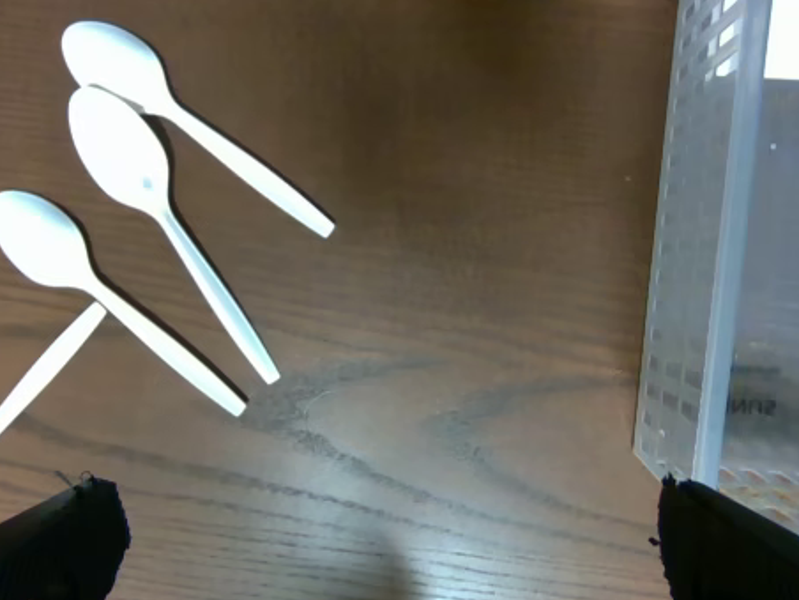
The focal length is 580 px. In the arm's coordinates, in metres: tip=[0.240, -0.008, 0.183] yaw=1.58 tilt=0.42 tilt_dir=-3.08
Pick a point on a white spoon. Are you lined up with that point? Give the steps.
White spoon: pixel (39, 238)
Going straight down, the gripper lands at: (391, 362)
Error right in the picture ≈ -0.178 m
Error up in the picture ≈ 0.061 m
Picture right, in the arm's axes = (cos(yaw), sin(yaw)) = (cos(1.58), sin(1.58)) = (-0.009, 1.000)
Picture up, in the arm's axes = (-sin(yaw), cos(yaw)) = (-1.000, -0.009)
Move = error right · picture right + error up · picture up = -0.178 · (-0.009, 1.000) + 0.061 · (-1.000, -0.009) = (-0.059, -0.179) m
Goal = tip + move = (0.240, -0.008) + (-0.059, -0.179) = (0.181, -0.187) m
Length of the move = √((-0.059)² + (-0.179)²) = 0.188 m
Lined up (within 0.02 m)? 0.188 ≥ 0.02, so no
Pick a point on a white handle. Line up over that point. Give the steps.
White handle: pixel (55, 358)
Going straight down, the gripper lands at: (391, 362)
Error right in the picture ≈ -0.173 m
Error up in the picture ≈ -0.001 m
Picture right, in the arm's axes = (cos(yaw), sin(yaw)) = (cos(1.58), sin(1.58)) = (-0.009, 1.000)
Picture up, in the arm's axes = (-sin(yaw), cos(yaw)) = (-1.000, -0.009)
Move = error right · picture right + error up · picture up = -0.173 · (-0.009, 1.000) + (-0.001) · (-1.000, -0.009) = (0.003, -0.173) m
Goal = tip + move = (0.240, -0.008) + (0.003, -0.173) = (0.243, -0.181) m
Length of the move = √(0.003² + (-0.173)²) = 0.173 m
Already lined up (within 0.02 m)? 0.173 ≥ 0.02, so no
